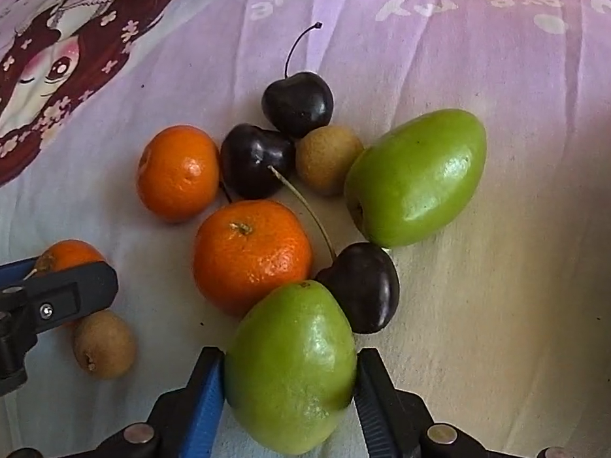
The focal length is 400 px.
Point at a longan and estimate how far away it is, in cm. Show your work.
Location: (329, 159)
Endpoints: (309, 188), (340, 126)
Apparent size = sqrt((340 - 309)**2 + (188 - 126)**2) = 69 px
True size ~ 2.6 cm
Distance = focal length * true size / apparent size = 400 * 2.6 / 69 = 15.1 cm
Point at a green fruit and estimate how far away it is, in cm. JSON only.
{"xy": [288, 360], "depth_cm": 10.1}
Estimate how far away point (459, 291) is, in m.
0.127
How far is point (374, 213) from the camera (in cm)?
12.1
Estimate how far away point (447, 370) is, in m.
0.120
